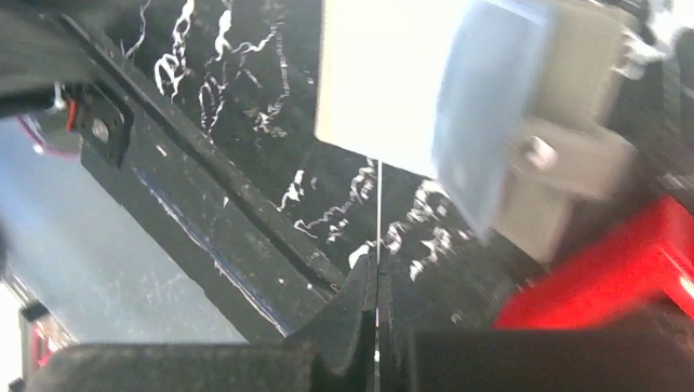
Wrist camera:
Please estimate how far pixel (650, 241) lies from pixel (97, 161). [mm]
approx 470 millimeters
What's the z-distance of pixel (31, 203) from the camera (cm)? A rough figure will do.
Depth: 62 centimeters.
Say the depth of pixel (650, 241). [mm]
Around 156 millimeters.
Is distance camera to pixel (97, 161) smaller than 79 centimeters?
yes
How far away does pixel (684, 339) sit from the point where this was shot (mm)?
Depth: 183 millimeters.
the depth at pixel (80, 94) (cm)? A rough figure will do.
About 43 centimeters.
